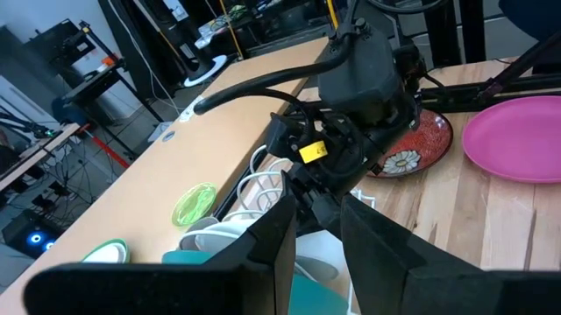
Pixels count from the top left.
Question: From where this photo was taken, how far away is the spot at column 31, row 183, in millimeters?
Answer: 2672

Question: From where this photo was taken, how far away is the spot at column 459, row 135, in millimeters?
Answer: 557

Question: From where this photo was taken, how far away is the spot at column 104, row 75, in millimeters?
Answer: 2508

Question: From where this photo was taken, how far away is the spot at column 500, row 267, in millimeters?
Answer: 376

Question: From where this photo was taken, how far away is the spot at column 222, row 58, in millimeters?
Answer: 2205

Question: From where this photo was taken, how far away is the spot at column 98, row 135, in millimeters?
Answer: 3192

